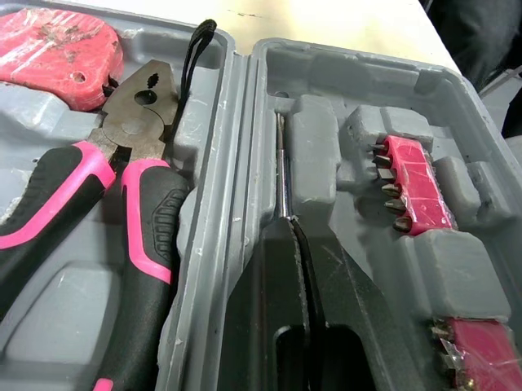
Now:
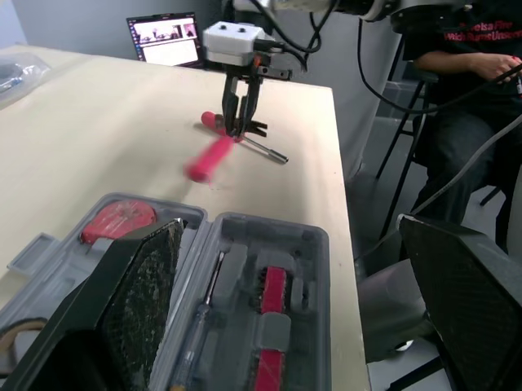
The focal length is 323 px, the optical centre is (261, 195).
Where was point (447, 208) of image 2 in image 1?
hidden
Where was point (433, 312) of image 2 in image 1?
on the gripper
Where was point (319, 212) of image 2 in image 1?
[412, 54]
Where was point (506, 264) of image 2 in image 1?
on the gripper
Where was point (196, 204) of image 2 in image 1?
hidden
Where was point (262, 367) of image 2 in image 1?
[475, 368]
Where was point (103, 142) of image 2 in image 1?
out of view
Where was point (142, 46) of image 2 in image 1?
out of view
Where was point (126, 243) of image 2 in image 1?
on the gripper
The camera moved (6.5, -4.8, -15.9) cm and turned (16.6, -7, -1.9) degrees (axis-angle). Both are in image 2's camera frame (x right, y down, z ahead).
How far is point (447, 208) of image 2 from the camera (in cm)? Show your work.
In image 1: hidden, so can't triangulate
Depth ≈ 95.0 cm
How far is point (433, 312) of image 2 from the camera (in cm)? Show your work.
In image 1: it moves with the camera, so can't triangulate
Depth ≈ 8.3 cm
